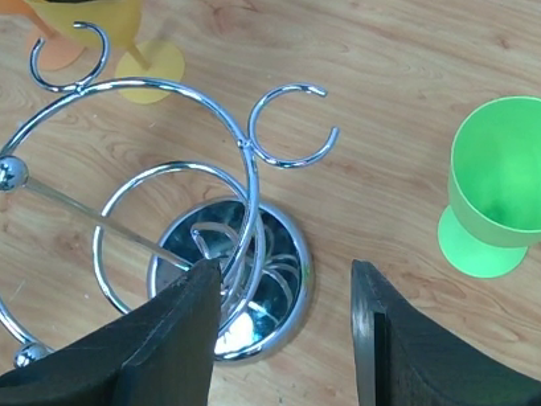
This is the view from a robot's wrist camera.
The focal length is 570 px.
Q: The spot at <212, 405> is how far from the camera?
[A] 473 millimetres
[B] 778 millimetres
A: A
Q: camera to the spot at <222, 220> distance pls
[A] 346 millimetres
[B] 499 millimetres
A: B
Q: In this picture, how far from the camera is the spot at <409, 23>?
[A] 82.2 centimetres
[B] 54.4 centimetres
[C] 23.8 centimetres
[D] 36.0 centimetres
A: B
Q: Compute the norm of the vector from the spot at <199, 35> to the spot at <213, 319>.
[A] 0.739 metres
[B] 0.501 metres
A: B
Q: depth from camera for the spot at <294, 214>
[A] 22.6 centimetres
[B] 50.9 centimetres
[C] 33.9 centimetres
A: B
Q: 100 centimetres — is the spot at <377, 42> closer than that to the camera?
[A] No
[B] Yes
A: B
